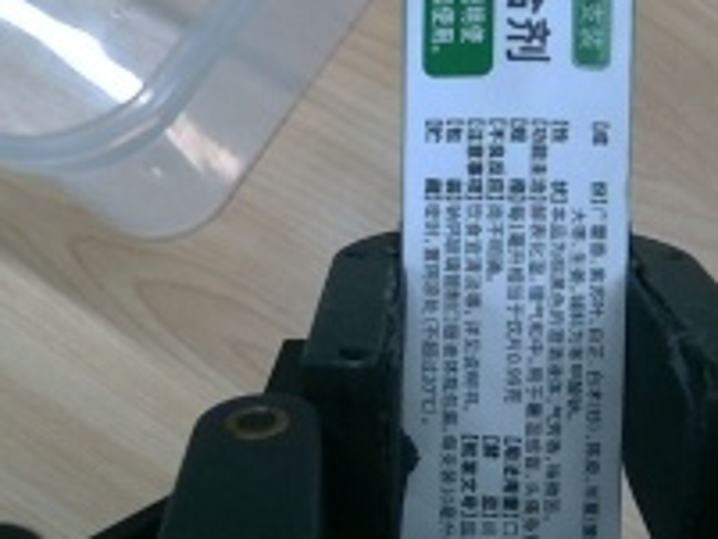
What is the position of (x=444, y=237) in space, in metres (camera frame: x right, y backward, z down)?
(0.011, -0.095, -0.004)

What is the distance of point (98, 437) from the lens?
0.867ft

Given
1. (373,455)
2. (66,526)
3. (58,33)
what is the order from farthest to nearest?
(58,33)
(66,526)
(373,455)

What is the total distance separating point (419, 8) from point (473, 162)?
0.066 ft

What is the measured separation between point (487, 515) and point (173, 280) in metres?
0.198

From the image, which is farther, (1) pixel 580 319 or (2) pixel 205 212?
(2) pixel 205 212

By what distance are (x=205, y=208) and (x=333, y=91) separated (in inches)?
2.50

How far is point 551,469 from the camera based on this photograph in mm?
94

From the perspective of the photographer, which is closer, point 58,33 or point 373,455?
point 373,455

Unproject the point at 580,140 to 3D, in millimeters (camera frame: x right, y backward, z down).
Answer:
(27, -93, -16)

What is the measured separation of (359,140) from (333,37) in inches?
1.52

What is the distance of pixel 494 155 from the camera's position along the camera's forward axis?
9.4 cm

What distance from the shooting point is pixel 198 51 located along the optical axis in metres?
0.178

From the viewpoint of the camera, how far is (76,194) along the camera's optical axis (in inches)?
11.05

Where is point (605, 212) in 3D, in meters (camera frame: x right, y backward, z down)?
(0.030, -0.093, -0.007)

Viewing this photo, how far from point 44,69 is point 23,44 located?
1.3cm

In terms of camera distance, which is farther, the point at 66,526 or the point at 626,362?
the point at 66,526

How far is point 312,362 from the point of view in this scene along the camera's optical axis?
0.076 meters

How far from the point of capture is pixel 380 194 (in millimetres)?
279

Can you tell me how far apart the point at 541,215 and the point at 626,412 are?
0.026 meters

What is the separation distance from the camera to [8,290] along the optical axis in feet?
0.901

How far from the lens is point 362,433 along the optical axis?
0.077 m

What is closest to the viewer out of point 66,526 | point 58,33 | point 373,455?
point 373,455
